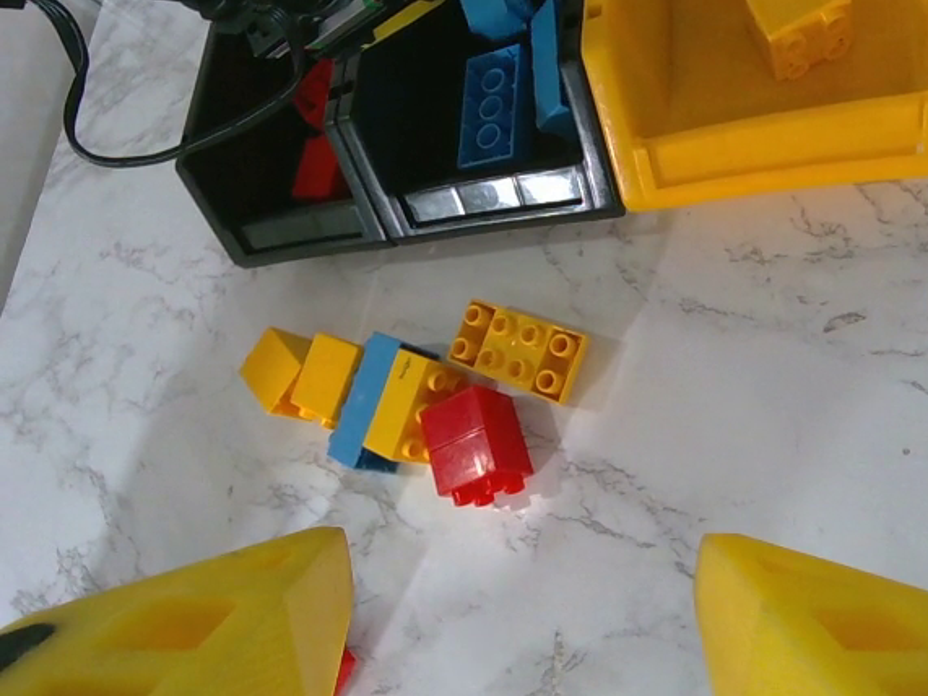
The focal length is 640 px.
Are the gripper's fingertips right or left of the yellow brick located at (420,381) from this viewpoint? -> Right
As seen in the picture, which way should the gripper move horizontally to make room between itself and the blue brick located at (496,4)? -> Right
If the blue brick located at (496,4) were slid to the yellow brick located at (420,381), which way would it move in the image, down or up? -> Down
